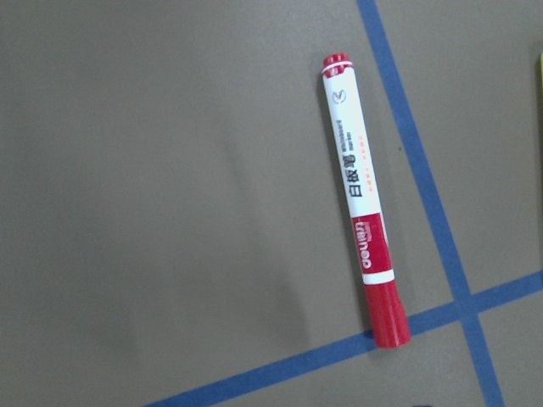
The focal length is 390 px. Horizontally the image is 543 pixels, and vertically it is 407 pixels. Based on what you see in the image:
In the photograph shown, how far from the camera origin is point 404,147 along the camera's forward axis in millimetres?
208

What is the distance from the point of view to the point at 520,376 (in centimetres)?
20.8

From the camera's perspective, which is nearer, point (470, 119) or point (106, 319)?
point (106, 319)

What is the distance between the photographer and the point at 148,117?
0.648 ft

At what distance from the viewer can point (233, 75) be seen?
7.96 inches

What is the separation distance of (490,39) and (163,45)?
0.176 meters

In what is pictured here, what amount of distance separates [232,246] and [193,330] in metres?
0.045

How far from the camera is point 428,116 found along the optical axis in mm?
210

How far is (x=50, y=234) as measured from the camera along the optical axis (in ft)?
0.626

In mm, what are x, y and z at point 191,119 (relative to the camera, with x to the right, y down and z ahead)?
(-41, -44, 199)

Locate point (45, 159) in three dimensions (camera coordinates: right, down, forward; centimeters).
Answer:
(-11.1, -2.2, 19.2)

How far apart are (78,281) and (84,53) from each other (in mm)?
113

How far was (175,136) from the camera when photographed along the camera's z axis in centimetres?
19.8

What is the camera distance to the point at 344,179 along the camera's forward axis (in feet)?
0.640

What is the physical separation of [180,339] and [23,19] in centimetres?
17.7

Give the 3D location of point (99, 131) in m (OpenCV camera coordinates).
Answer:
(-0.085, -0.037, 0.195)

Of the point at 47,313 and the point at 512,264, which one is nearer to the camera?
the point at 47,313

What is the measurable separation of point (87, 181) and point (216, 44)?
0.310 feet

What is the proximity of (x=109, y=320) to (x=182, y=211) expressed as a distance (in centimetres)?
6.3

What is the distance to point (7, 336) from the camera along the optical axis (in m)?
0.187
